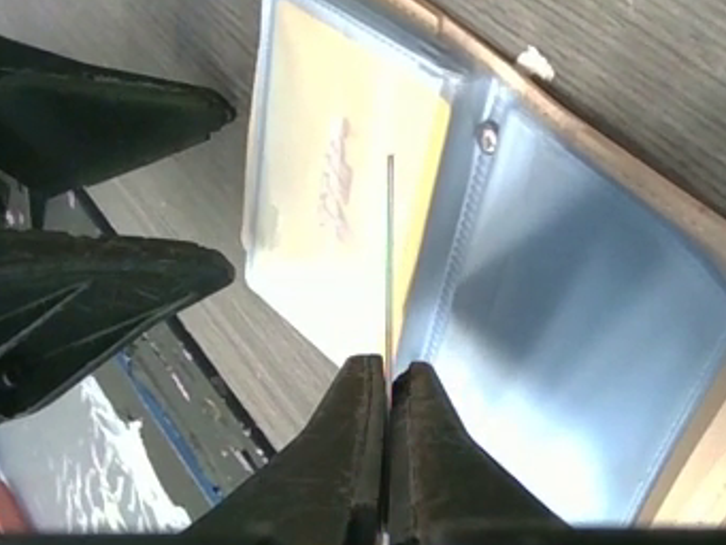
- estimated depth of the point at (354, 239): 219 mm
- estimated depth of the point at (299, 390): 302 mm
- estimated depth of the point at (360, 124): 202 mm
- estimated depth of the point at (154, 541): 34 mm
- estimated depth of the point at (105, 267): 235 mm
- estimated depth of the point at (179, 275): 243 mm
